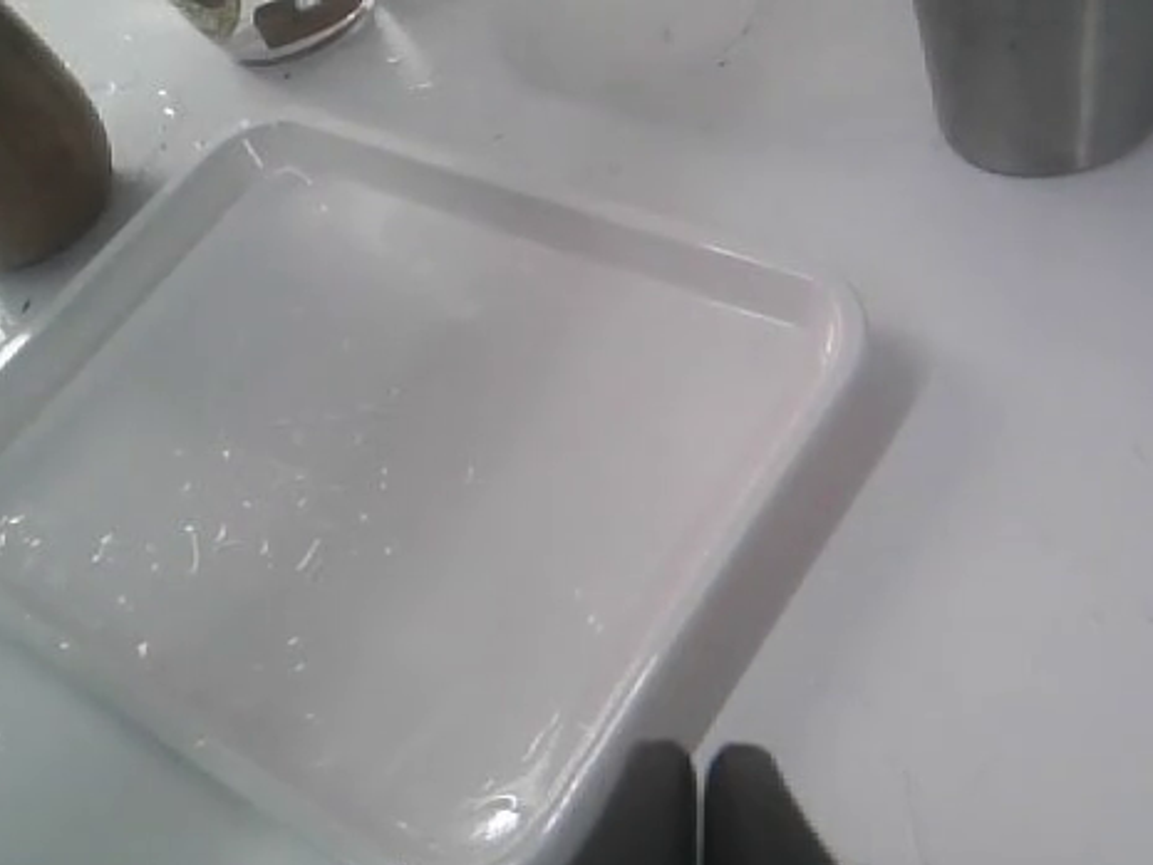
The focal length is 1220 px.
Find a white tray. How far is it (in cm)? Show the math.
Position in the image: (373, 477)
Endpoints: (201, 765), (565, 201)
Apparent size = √((565 − 201)² + (765 − 201)²) = 671 px
Actual size ≈ 18.1 cm
Distance from the camera = focal length × actual size ÷ apparent size = 1220 × 18.1 ÷ 671 = 32.9 cm
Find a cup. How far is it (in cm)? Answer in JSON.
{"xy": [1050, 87], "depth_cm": 29.8}
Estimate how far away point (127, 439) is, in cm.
35.8
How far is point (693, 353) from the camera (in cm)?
32.0
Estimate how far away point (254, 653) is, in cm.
30.4
